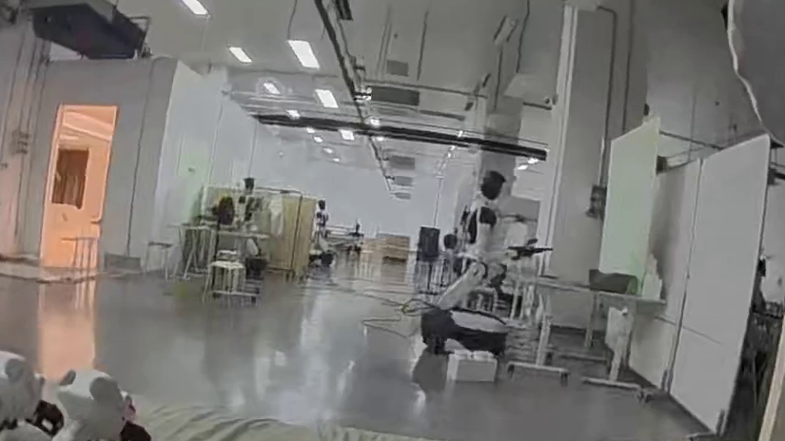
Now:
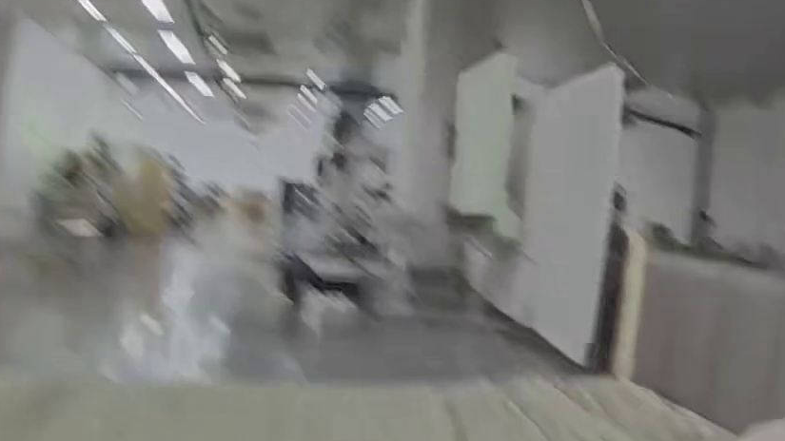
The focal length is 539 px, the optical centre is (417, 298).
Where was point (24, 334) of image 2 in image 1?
[163, 359]
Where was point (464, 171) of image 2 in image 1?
[609, 231]
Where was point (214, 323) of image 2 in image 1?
[352, 367]
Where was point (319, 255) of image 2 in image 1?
[462, 308]
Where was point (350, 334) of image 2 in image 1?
[486, 387]
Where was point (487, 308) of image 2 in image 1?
[625, 371]
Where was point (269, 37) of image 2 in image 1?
[418, 92]
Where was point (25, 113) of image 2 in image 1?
[178, 151]
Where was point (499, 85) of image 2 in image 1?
[645, 145]
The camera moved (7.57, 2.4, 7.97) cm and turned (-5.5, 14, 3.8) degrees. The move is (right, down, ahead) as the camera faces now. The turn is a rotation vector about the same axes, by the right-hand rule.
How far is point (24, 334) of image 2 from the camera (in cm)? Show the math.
In image 1: (163, 359)
Lens distortion: too large to triangulate
Depth by eye ≈ 278.2 cm
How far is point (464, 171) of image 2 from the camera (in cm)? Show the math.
In image 1: (609, 231)
Lens distortion: too large to triangulate
Depth by eye ≈ 470.4 cm
